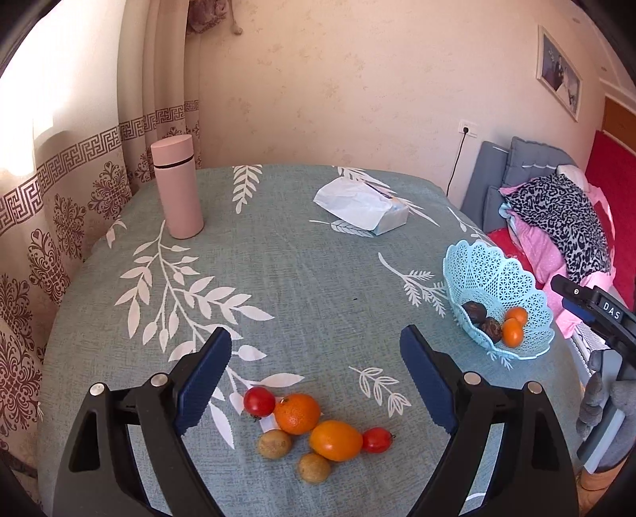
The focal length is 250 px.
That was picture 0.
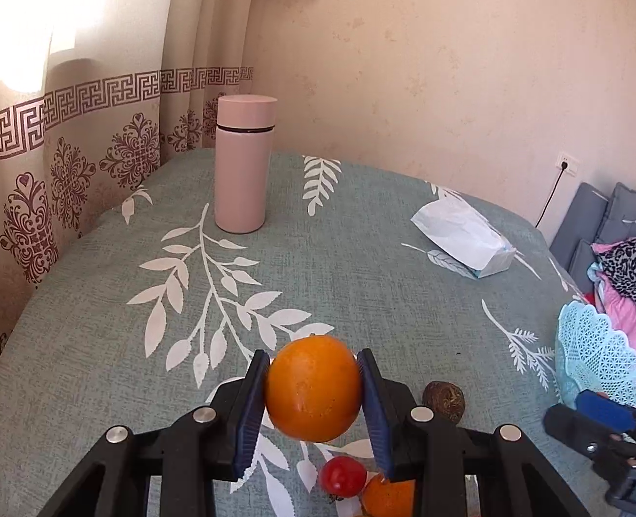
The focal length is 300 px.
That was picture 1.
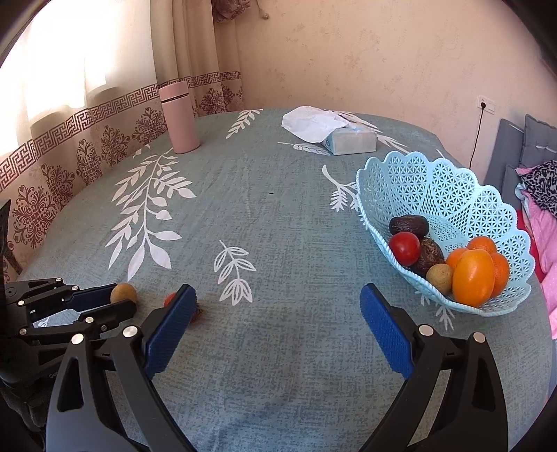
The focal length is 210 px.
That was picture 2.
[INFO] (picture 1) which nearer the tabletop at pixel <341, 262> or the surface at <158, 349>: the surface at <158, 349>
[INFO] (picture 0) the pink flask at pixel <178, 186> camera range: 11.9 inches
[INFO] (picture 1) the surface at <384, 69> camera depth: 37.6 inches
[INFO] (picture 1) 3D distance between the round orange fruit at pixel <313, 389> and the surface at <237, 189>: 10.8 inches
